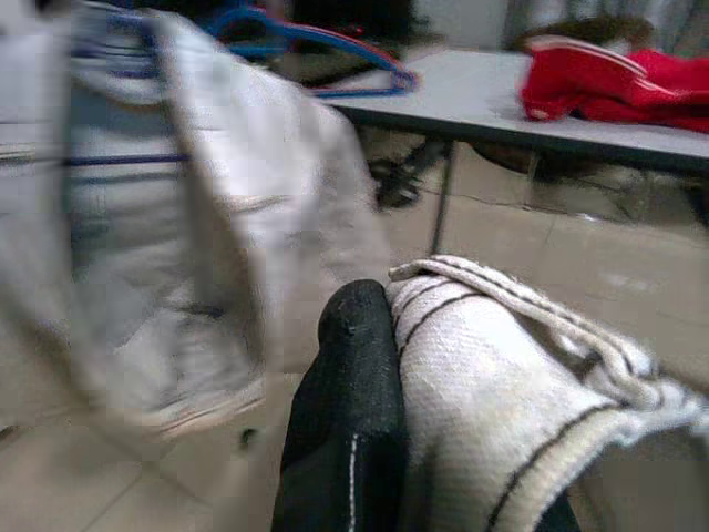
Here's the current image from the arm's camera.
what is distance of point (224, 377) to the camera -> 38.7 centimetres, roughly.
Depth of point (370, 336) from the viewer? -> Maybe 6.9 centimetres.
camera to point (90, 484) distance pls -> I'd say 87.9 centimetres.
